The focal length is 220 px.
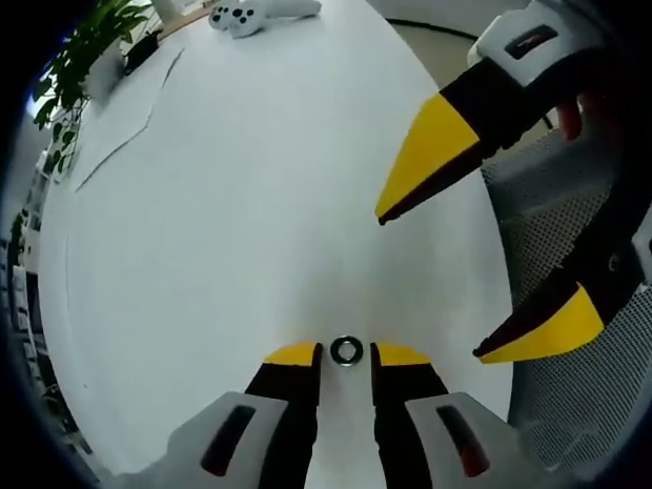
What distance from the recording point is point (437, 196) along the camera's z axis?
0.14 meters

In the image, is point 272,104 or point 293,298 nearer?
point 293,298

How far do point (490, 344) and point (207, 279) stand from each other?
6.56 inches

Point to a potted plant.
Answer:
(87,47)

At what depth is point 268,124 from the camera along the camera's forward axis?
0.16 meters

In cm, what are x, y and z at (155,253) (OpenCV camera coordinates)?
(-14.6, 0.8, 14.9)

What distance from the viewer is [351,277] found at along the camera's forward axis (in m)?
0.13

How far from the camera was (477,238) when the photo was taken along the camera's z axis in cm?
13.0

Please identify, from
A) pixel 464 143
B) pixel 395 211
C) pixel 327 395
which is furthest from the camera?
pixel 327 395

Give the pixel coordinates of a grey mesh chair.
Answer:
[591, 410]

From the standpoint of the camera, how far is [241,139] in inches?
6.18

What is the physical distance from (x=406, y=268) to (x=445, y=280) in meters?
0.03

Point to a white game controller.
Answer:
[256,13]

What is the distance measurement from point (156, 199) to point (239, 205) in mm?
97

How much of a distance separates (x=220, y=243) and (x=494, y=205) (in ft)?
0.68

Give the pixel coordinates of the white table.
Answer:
[236,231]

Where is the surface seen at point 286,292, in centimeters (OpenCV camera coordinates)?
(-2.5, 3.0, 13.5)

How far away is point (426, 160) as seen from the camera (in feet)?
0.20

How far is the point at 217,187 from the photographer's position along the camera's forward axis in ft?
0.50

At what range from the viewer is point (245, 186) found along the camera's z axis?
0.489ft

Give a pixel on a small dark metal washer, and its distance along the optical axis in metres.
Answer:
[347, 351], 0.126 metres

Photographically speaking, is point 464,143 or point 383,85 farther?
point 383,85
